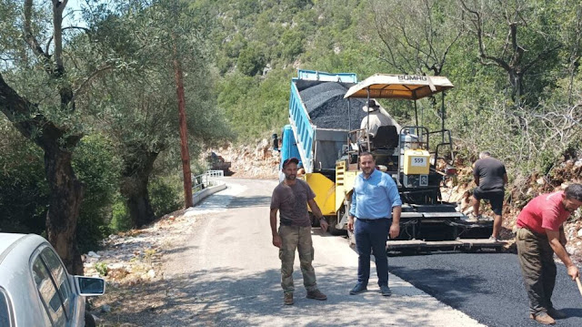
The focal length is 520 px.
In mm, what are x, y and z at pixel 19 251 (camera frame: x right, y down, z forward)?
(-1441, 468, 2756)

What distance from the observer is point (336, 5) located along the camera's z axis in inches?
2468

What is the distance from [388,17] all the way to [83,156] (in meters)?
14.0

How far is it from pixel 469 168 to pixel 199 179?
21607 millimetres

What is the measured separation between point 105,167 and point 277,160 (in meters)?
26.5

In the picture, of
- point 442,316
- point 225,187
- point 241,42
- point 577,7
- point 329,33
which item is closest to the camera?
point 442,316

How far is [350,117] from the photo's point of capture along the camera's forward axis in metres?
10.5

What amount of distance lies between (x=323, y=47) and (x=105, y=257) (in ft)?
150

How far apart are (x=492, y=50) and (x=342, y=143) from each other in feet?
20.5

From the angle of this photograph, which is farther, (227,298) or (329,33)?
(329,33)

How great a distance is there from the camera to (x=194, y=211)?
57.9 feet

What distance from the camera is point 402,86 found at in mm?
9820

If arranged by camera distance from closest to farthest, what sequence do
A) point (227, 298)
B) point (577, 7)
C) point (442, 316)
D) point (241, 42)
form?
point (442, 316) < point (227, 298) < point (577, 7) < point (241, 42)

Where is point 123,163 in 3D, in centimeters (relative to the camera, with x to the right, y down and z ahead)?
(-589, 0, 1822)

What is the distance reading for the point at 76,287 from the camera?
147 inches

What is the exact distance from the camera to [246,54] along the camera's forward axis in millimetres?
66688

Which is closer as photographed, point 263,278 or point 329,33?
point 263,278

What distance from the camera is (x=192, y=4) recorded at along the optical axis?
32.8 feet

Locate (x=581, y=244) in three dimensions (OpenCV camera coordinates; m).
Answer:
(4.60, 1.28, 8.21)

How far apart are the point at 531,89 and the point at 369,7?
32.0 feet

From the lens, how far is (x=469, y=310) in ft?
18.1

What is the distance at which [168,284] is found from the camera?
7.65 m

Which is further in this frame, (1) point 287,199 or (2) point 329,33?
(2) point 329,33
